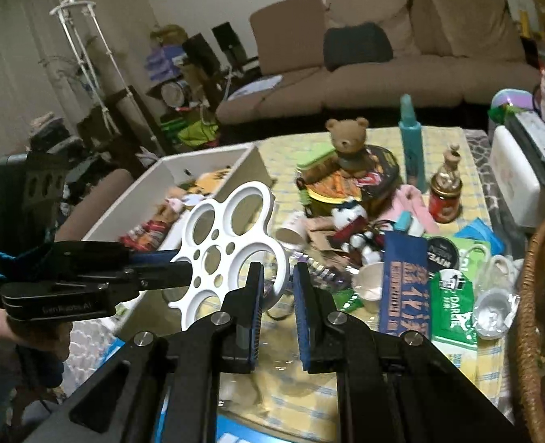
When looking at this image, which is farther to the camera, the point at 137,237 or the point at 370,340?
the point at 137,237

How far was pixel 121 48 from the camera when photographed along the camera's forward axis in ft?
4.69

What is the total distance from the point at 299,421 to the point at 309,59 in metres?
1.72

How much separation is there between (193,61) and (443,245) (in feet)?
7.16

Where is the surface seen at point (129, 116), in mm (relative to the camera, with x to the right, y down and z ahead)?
(-1012, -719, 1438)

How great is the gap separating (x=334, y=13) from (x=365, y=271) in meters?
1.51

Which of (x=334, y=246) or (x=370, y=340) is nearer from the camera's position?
(x=370, y=340)

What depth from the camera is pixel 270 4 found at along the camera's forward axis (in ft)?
4.42

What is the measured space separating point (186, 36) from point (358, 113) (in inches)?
70.33

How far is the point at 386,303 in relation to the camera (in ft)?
0.71

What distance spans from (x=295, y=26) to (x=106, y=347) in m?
1.82

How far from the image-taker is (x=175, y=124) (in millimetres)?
1737

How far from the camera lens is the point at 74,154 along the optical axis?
39.17 inches

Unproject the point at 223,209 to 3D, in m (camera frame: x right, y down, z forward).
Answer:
(-0.035, -0.008, 0.175)

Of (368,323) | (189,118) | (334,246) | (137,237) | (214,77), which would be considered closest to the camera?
(368,323)

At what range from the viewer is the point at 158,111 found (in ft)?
6.19

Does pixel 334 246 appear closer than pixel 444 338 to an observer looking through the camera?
No

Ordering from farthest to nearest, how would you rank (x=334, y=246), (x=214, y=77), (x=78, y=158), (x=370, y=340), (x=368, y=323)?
(x=214, y=77) → (x=78, y=158) → (x=334, y=246) → (x=368, y=323) → (x=370, y=340)

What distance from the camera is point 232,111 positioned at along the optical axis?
1.26 meters

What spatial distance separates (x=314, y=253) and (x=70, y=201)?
1.23 m

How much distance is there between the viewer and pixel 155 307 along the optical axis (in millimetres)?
294

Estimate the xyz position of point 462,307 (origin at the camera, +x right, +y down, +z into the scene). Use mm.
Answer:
(194, 92, 191)

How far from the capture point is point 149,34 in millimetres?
1609
